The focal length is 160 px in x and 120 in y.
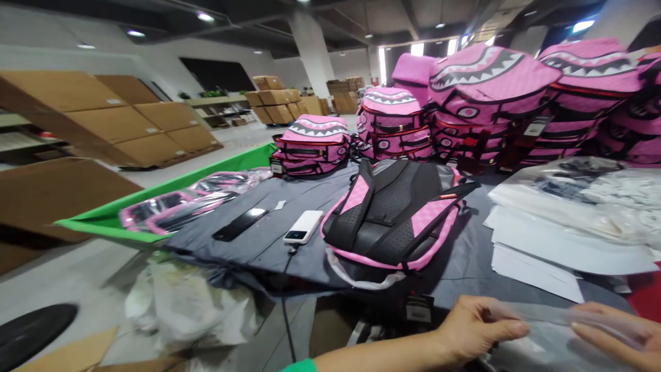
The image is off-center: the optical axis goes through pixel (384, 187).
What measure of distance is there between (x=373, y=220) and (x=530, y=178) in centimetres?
76.9

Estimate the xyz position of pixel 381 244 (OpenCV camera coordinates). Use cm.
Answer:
(-0.5, 14.5, 31.0)

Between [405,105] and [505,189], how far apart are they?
688 millimetres

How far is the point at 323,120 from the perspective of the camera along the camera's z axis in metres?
0.940

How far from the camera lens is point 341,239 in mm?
346

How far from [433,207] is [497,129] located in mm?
587

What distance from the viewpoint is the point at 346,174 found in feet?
2.728

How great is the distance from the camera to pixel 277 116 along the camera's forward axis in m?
5.159

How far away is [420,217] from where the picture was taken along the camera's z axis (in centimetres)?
35.9

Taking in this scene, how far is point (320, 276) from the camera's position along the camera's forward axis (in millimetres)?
401

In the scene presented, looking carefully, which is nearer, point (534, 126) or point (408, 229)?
point (408, 229)

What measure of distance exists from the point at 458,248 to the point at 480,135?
1.927 feet

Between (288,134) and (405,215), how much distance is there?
2.761 ft

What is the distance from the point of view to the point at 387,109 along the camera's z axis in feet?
2.460

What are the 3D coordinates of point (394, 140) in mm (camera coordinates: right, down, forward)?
(47, -291, 768)

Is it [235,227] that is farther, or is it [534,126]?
[534,126]

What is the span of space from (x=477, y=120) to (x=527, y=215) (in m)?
0.494

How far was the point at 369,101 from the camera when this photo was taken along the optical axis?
0.814m

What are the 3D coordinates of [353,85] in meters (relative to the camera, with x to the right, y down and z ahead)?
(-1.116, -4.862, 5.829)

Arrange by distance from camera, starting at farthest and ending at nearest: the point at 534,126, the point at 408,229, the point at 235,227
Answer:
1. the point at 534,126
2. the point at 235,227
3. the point at 408,229

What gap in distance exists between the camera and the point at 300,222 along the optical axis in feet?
1.724

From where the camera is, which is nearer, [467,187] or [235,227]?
[467,187]

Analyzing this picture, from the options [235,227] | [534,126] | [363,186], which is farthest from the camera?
[534,126]
